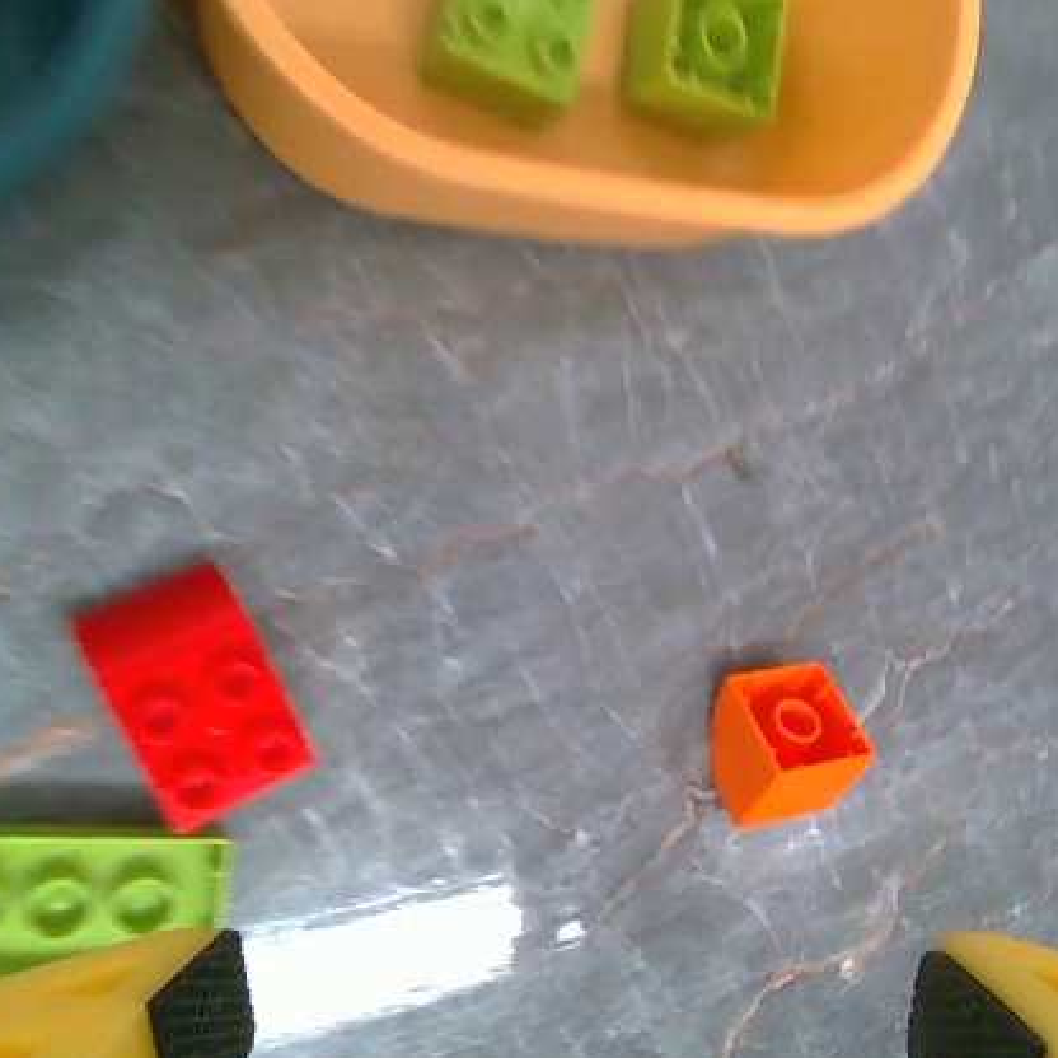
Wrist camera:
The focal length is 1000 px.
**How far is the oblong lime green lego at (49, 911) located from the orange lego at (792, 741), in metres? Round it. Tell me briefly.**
Estimated: 0.18 m.

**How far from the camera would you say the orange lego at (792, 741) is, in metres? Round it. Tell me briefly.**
0.26 m, roughly.

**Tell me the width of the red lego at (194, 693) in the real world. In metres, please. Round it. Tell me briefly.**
The red lego at (194, 693): about 0.03 m.

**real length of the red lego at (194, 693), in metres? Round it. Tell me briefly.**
Roughly 0.05 m.

